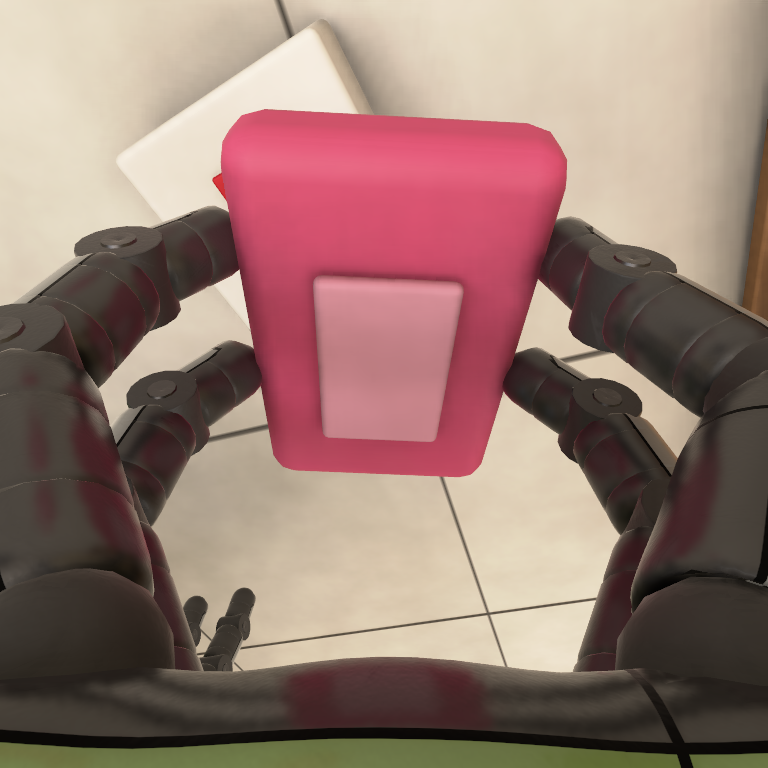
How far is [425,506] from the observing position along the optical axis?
16.93 inches

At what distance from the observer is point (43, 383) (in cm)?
6.6

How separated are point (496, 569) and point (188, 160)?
0.418 metres

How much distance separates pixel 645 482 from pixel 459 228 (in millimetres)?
63

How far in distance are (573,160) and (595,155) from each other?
0.011 metres

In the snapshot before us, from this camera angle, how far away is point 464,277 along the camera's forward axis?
0.377 feet

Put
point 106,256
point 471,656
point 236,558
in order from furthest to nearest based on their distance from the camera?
point 471,656 → point 236,558 → point 106,256

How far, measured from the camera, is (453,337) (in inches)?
4.85

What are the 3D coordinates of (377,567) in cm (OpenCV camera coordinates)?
(-0.6, 16.9, 48.5)

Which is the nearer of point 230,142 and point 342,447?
point 230,142

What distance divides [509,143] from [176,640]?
0.103 metres

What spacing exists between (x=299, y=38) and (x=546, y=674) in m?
0.215

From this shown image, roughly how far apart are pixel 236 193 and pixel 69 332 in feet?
0.139

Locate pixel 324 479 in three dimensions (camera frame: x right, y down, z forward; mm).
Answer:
(-46, 75, 411)

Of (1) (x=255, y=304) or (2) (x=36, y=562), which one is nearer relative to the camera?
(2) (x=36, y=562)

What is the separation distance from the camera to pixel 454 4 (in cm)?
22.4

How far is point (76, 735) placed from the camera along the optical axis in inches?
1.27

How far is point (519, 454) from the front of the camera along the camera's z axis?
0.392 metres

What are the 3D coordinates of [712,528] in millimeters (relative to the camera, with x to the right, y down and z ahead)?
(32, 14, 51)

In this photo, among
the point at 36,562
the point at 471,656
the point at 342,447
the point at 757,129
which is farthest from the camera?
the point at 471,656

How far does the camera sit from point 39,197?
10.90 inches

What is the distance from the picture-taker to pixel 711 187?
10.63 inches

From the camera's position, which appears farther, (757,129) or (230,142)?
(757,129)
